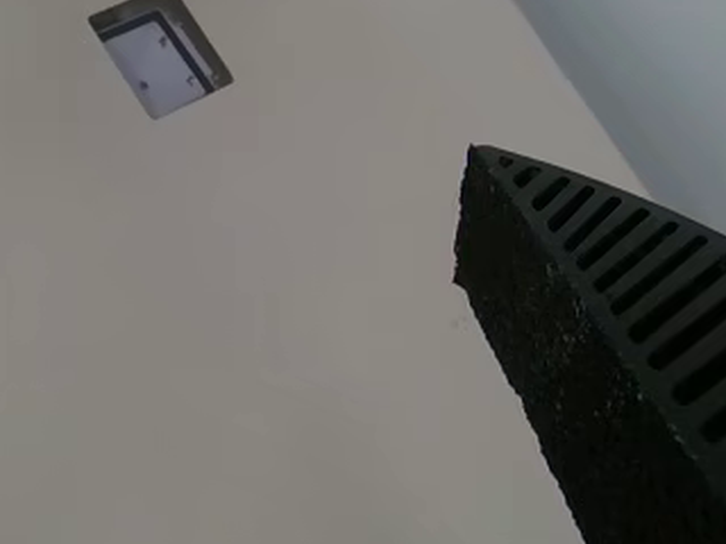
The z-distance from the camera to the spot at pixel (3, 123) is 37.7 centimeters.
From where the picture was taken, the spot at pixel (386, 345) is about 43.7 centimeters away.
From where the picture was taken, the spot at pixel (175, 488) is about 37.3 centimeters away.
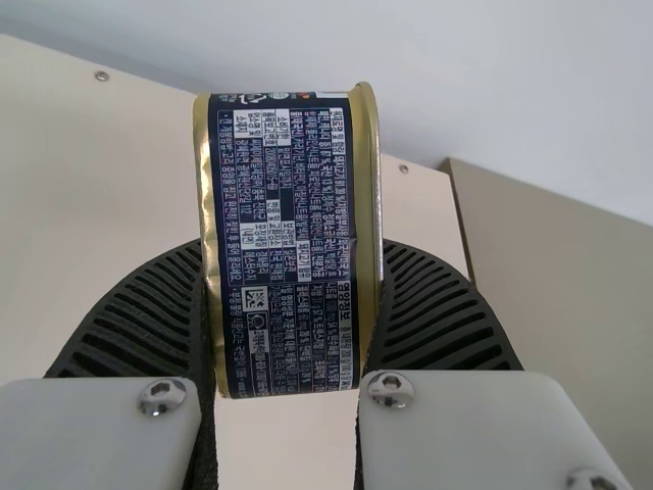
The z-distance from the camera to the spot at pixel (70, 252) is 33.8 centimeters.
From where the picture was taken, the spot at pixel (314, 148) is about 9.8 centimeters away.
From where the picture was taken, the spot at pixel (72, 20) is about 43.4 centimeters away.
